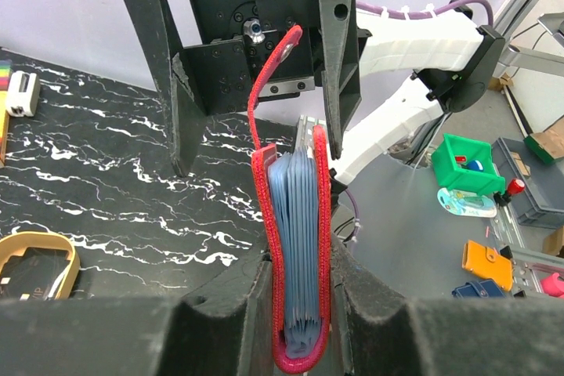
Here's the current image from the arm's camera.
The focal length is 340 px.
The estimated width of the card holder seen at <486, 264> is eleven centimetres.
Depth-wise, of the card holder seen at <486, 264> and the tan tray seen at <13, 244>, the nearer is the tan tray.
